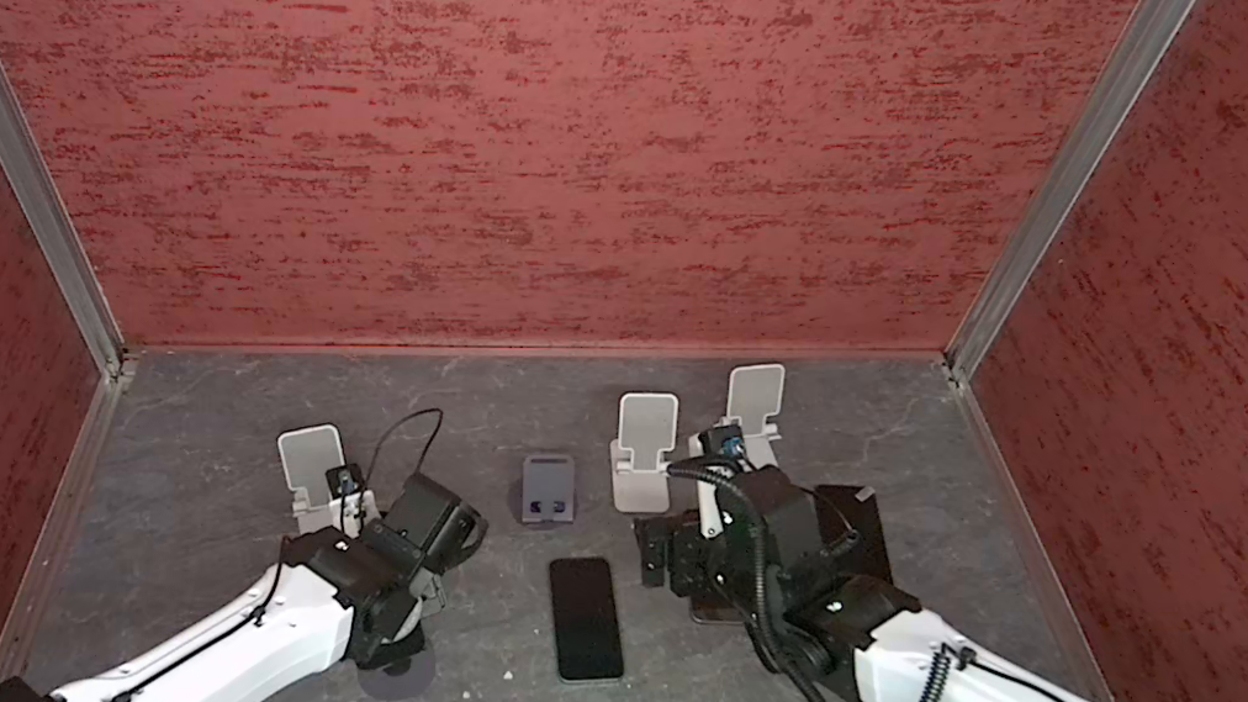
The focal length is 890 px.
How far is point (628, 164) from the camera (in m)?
1.03
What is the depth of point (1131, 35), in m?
0.91
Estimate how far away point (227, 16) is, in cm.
90.1
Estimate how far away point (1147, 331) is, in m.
0.93
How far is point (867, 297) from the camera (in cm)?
118.5
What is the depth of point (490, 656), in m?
0.95
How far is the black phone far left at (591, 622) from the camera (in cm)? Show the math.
Edges: (591, 566), (591, 677)
True size ≈ 12.6 cm
Size in the image = 677 - 566 = 111 px
Depth = focal length × true size / size in the image = 890 × 12.6 / 111 = 101.0 cm
